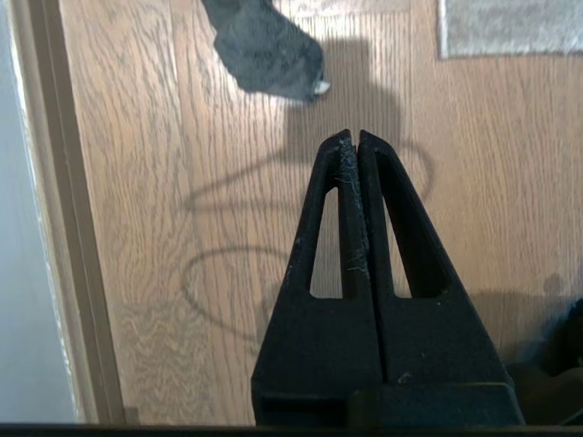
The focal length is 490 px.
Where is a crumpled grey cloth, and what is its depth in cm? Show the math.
Location: (259, 43)
Endpoints: (218, 54), (277, 11)
Size in the image = √((277 - 218)² + (54 - 11)²) = 73 px
Actual size ≈ 6.9 cm
Depth = focal length × actual size / size in the image = 490 × 6.9 / 73 = 46.3 cm
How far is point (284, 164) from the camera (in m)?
0.554
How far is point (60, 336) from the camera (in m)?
0.516
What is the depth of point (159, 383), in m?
0.614
